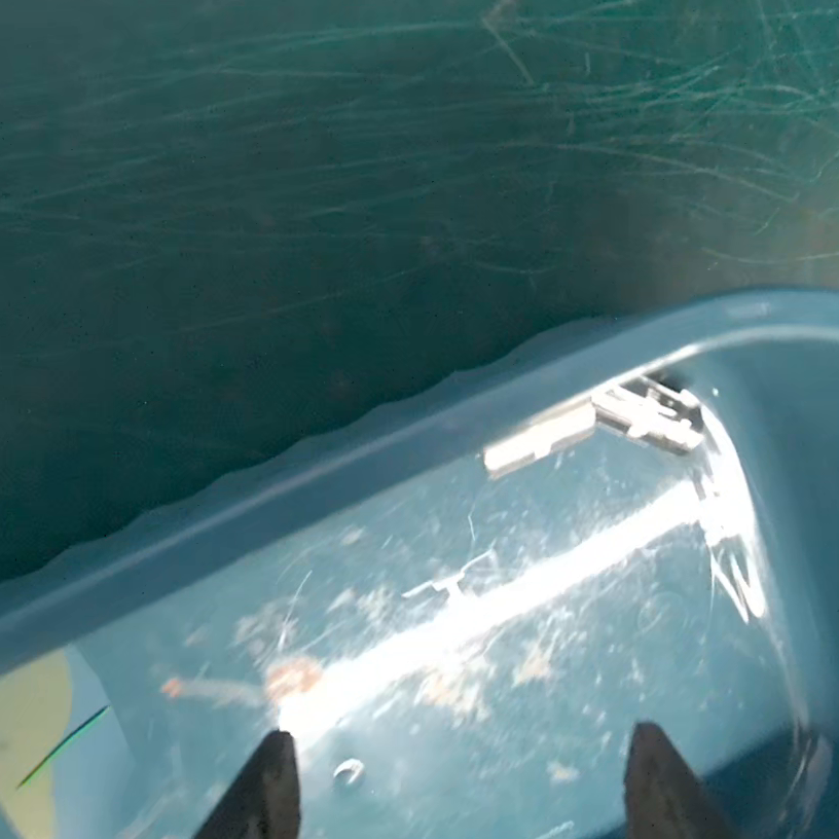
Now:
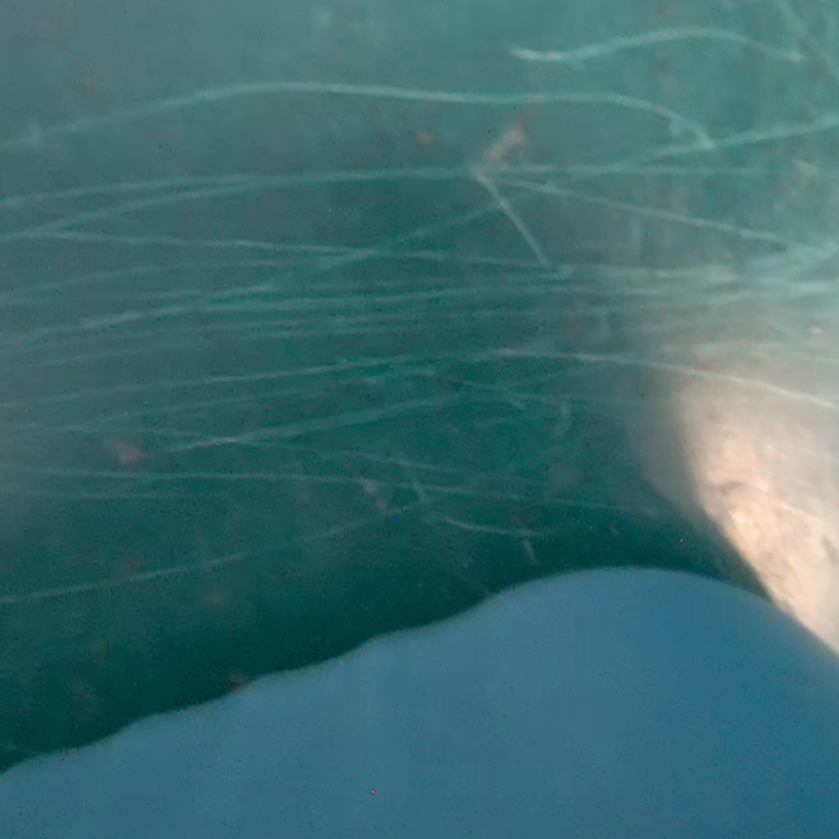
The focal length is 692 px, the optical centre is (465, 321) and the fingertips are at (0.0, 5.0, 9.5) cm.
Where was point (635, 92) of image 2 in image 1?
out of view
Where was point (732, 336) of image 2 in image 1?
[654, 129]
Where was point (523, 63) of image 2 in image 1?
out of view
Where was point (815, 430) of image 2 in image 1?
[714, 194]
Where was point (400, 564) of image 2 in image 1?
[447, 297]
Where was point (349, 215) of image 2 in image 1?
[405, 53]
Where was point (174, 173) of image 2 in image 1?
[295, 28]
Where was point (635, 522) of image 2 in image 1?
[599, 262]
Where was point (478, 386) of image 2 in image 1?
[492, 167]
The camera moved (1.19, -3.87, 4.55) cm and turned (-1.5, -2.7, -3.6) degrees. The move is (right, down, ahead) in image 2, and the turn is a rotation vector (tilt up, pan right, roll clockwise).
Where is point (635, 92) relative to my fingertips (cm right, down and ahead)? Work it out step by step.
In image 1: out of view, so can't triangulate
Depth ≈ 8.2 cm
Right of the camera = (x − centre x) × depth / focal length = (635 − 465) × 8.2 / 692 = 2.0 cm
Down from the camera = (y − centre y) × depth / focal length = (92 − 321) × 8.2 / 692 = -2.7 cm
From the fingertips = (right, down, depth) − fingertips = (2.0, -2.7, 8.2) − (0.0, 5.0, 9.5) = (2.0, -7.7, -1.3) cm
Between the fingers? no
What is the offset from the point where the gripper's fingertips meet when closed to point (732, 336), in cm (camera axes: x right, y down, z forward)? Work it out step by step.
In image 1: (654, 129)
Lens distortion: small, but non-square pixels can throw off triangulation
Depth ≈ 9.0 cm
Right of the camera = (x − centre x) × depth / focal length = (732 − 465) × 9.0 / 692 = 3.5 cm
Down from the camera = (y − centre y) × depth / focal length = (336 − 321) × 9.0 / 692 = 0.2 cm
From the fingertips = (right, down, depth) − fingertips = (3.5, 0.2, 9.0) − (0.0, 5.0, 9.5) = (3.5, -4.8, -0.5) cm
Between the fingers? no
